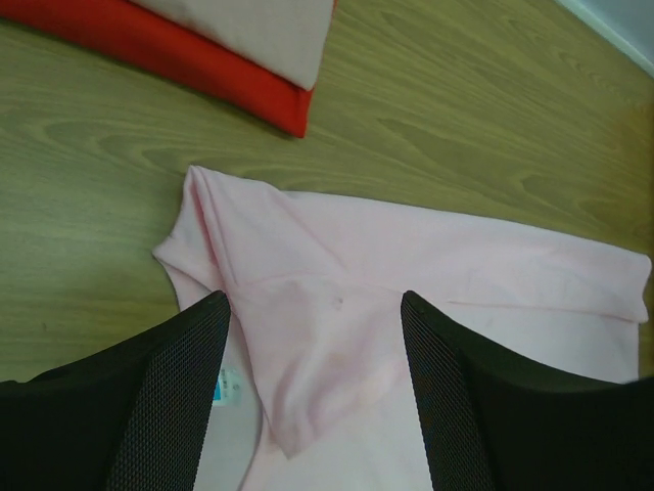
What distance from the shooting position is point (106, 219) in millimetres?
231

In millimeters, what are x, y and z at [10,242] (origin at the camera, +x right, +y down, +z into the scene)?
(-168, -4, 208)

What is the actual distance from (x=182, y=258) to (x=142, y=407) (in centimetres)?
16.5

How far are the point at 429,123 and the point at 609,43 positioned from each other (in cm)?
36.8

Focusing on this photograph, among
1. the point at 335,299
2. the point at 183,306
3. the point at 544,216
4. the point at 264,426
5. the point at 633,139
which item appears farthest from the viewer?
the point at 633,139

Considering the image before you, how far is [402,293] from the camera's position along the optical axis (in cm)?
32.0

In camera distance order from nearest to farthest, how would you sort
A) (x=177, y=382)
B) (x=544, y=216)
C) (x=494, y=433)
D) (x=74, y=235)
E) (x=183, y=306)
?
(x=494, y=433), (x=177, y=382), (x=74, y=235), (x=183, y=306), (x=544, y=216)

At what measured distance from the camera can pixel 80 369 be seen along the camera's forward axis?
7.8cm

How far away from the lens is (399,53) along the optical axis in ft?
1.136

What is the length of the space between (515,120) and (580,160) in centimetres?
12.6

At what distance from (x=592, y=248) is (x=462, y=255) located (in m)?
0.226

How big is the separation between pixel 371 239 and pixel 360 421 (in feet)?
0.458

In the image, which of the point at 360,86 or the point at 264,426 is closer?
the point at 264,426

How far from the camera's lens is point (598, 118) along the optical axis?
0.506 m

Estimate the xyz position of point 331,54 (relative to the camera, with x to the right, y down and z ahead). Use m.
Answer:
(0.001, -0.153, 0.312)

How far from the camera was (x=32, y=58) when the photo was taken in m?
0.217

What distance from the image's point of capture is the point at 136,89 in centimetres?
24.2

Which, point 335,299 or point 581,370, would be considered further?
point 581,370

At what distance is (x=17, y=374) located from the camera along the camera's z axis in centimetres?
20.7

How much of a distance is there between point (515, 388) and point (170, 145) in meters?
0.244

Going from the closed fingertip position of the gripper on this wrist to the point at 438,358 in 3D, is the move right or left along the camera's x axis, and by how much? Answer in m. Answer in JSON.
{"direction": "right", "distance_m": 0.033}

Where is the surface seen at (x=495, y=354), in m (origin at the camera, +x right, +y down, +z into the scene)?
(0.036, 0.023, 0.087)

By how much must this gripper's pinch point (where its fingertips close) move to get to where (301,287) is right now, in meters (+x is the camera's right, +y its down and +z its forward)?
(-0.013, 0.008, 0.132)

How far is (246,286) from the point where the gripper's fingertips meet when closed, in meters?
0.119

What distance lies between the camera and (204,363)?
12.0 centimetres

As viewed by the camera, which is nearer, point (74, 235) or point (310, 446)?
point (74, 235)

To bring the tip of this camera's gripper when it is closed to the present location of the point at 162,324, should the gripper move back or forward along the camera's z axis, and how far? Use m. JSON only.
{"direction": "back", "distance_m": 0.039}
